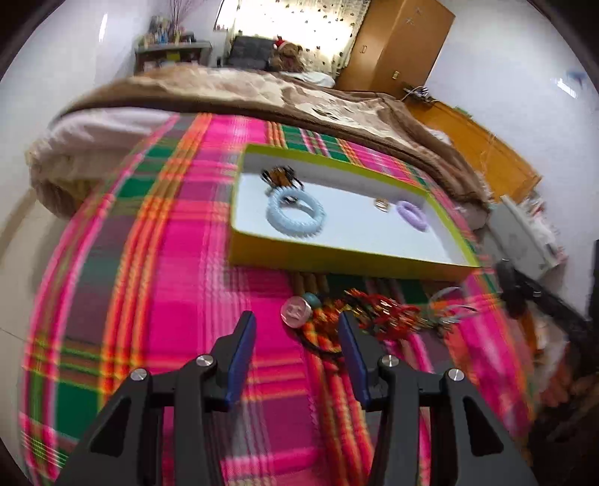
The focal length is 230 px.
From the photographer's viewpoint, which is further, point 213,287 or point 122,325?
point 213,287

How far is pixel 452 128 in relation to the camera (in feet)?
4.033

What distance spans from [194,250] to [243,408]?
0.378ft

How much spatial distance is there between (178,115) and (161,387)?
43.9cm

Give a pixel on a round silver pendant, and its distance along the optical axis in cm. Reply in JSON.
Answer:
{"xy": [296, 312], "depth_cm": 14.4}

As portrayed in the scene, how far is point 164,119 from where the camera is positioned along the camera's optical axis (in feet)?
1.277

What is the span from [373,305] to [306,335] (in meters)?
0.052

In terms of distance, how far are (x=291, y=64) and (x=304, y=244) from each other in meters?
2.602

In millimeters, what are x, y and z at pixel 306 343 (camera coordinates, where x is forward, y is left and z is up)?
(142, -7, -56)

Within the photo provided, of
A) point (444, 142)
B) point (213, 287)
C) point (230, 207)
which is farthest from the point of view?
point (444, 142)

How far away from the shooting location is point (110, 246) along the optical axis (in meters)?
0.136

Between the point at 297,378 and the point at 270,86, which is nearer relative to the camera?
the point at 297,378

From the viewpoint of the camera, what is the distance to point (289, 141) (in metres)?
0.347

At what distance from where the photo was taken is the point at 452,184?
0.694m

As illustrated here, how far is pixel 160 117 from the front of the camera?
39.0 centimetres

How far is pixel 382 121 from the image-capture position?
1273 mm

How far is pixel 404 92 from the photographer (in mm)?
1565

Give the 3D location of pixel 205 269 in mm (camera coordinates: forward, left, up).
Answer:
(154, 64, -9)
